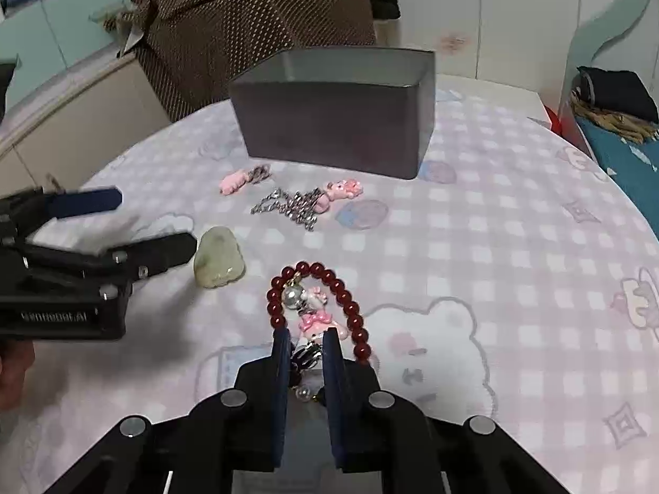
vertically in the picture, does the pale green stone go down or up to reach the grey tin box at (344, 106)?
up
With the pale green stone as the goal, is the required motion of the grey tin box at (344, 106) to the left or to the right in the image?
left
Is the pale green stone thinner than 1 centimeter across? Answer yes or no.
No
